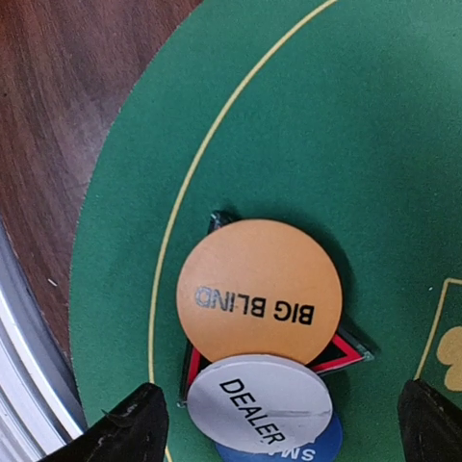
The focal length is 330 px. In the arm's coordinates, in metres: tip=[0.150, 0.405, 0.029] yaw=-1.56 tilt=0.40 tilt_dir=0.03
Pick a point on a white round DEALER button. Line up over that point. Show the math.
White round DEALER button: pixel (255, 403)
Going straight down, the gripper lands at: (283, 403)
Gap right in the image ≈ -0.009 m
Gap up in the image ≈ 0.001 m
Image right, in the arm's axes = (cos(yaw), sin(yaw)) = (cos(-1.56), sin(-1.56)) = (0.011, -1.000)
Image up, in the arm's axes = (-sin(yaw), cos(yaw)) = (1.000, 0.011)
Move = gap right × image right + gap up × image up = -0.009 × (0.011, -1.000) + 0.001 × (1.000, 0.011) = (0.001, 0.009) m
New position = tip + move = (0.150, 0.405) + (0.001, 0.009) = (0.151, 0.414) m
Length of the move = √(0.001² + 0.009²) = 0.009 m
Lined up before moving (within 0.02 m)? 0.009 < 0.02, so yes
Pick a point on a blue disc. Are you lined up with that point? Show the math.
Blue disc: pixel (325, 448)
Going straight down, the gripper lands at: (283, 403)
Gap right in the image ≈ 0.016 m
Gap up in the image ≈ -0.027 m
Image right, in the arm's axes = (cos(yaw), sin(yaw)) = (cos(-1.56), sin(-1.56)) = (0.011, -1.000)
Image up, in the arm's axes = (-sin(yaw), cos(yaw)) = (1.000, 0.011)
Move = gap right × image right + gap up × image up = 0.016 × (0.011, -1.000) + (-0.027) × (1.000, 0.011) = (-0.027, -0.016) m
New position = tip + move = (0.150, 0.405) + (-0.027, -0.016) = (0.123, 0.389) m
Length of the move = √((-0.027)² + (-0.016)²) = 0.031 m
Lined up (within 0.02 m)? 0.031 ≥ 0.02, so no
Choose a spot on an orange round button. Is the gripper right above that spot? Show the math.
Orange round button: pixel (259, 288)
Going straight down, the gripper lands at: (283, 403)
Gap right in the image ≈ -0.006 m
Gap up in the image ≈ 0.038 m
Image right, in the arm's axes = (cos(yaw), sin(yaw)) = (cos(-1.56), sin(-1.56)) = (0.011, -1.000)
Image up, in the arm's axes = (-sin(yaw), cos(yaw)) = (1.000, 0.011)
Move = gap right × image right + gap up × image up = -0.006 × (0.011, -1.000) + 0.038 × (1.000, 0.011) = (0.038, 0.006) m
New position = tip + move = (0.150, 0.405) + (0.038, 0.006) = (0.188, 0.411) m
Length of the move = √(0.038² + 0.006²) = 0.038 m
Lined up (within 0.02 m)? 0.038 ≥ 0.02, so no
